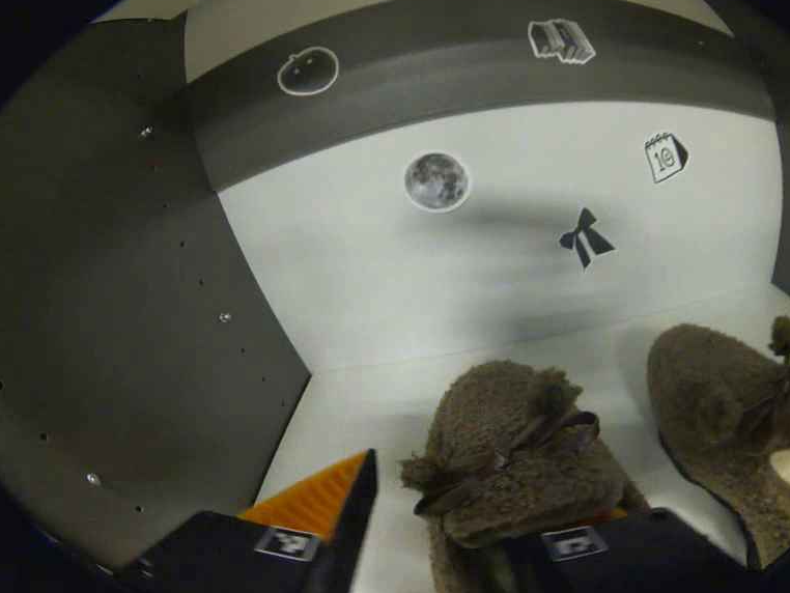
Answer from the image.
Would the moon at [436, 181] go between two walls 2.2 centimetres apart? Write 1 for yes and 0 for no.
0

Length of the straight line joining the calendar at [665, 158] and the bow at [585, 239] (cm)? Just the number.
10.7

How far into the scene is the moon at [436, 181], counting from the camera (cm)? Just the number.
20.9

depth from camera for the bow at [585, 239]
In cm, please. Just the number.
23.7

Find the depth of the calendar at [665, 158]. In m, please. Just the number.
0.193

